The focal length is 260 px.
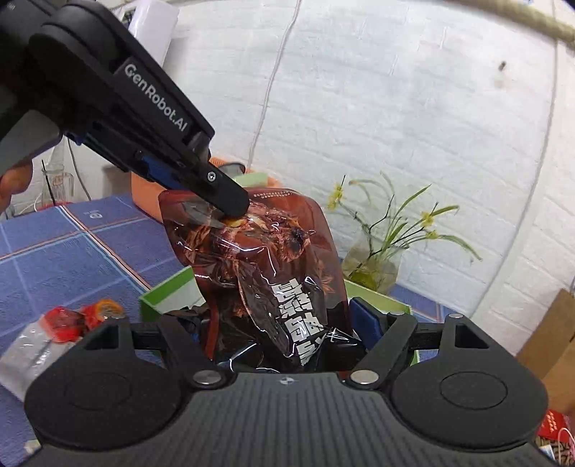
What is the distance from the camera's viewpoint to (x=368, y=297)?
362 mm

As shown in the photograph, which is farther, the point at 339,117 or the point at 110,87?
the point at 339,117

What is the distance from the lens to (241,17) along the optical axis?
576 millimetres

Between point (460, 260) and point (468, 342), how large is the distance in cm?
53.6

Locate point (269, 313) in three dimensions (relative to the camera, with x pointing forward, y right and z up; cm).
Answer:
(12.1, -0.9, -3.7)

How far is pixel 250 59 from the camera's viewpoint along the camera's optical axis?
23.61 inches

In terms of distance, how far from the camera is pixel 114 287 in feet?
0.986

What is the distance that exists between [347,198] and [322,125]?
0.579 feet

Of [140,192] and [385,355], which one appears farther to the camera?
[140,192]

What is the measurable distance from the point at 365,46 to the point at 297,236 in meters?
0.567

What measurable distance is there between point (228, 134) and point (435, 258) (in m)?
0.602

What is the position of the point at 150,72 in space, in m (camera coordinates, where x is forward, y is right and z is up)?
(0.078, -0.052, 0.061)

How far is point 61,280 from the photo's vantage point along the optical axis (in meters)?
0.264

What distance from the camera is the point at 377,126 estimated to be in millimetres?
520

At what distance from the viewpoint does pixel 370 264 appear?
470 millimetres

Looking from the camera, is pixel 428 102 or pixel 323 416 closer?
pixel 323 416

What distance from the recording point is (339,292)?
5.40 inches

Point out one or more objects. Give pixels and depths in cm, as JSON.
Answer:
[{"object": "dark red snack bag", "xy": [273, 273], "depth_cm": 13.0}]
